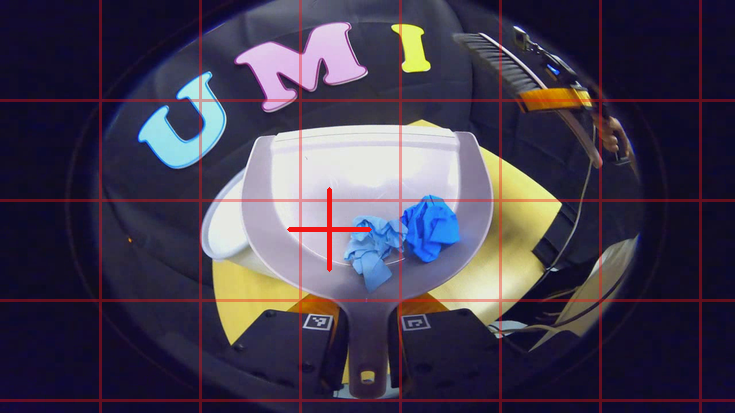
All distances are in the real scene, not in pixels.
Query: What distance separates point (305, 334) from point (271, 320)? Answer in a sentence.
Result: Taking depth into account, point (305, 334) and point (271, 320) are 0.02 metres apart.
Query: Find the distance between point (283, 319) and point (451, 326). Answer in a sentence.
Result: In the real scene, point (283, 319) and point (451, 326) are separated by 0.08 metres, point to point.
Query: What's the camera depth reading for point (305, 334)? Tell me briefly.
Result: The distance between the lens and point (305, 334) is 0.06 metres.
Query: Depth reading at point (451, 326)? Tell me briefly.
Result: Point (451, 326) sits 0.06 metres from the camera.
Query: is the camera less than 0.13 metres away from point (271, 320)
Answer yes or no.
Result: Yes.
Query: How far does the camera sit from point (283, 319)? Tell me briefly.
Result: The depth of point (283, 319) is 0.07 metres.
